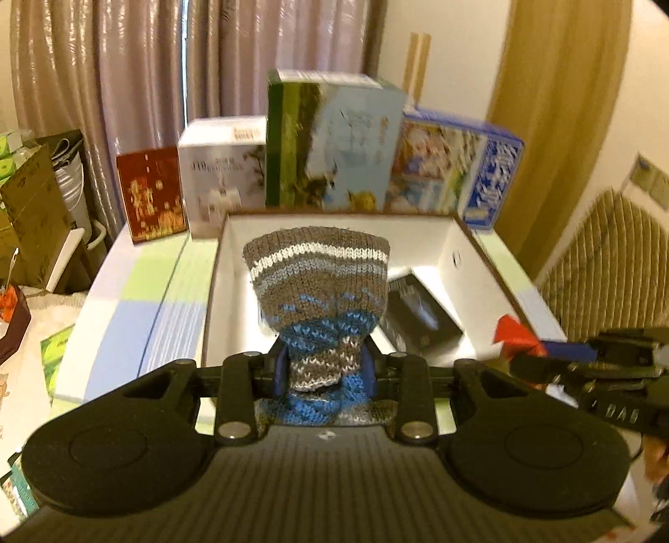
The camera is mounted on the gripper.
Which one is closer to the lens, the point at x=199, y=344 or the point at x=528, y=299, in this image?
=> point at x=199, y=344
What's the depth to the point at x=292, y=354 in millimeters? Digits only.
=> 129
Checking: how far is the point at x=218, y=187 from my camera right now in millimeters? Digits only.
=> 454
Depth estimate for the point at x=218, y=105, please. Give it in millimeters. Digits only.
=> 1147
